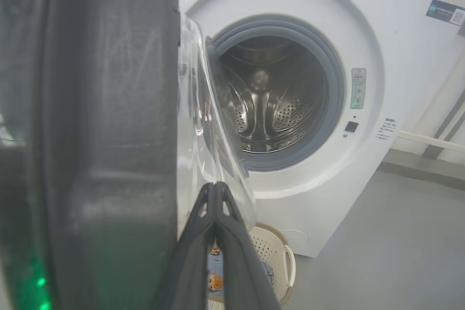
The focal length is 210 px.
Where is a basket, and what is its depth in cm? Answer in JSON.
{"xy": [269, 240], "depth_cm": 59.3}
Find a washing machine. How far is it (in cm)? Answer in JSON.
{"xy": [317, 54], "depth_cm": 39.0}
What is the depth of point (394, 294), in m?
0.60
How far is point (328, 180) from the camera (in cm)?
50.3
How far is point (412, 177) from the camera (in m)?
1.22
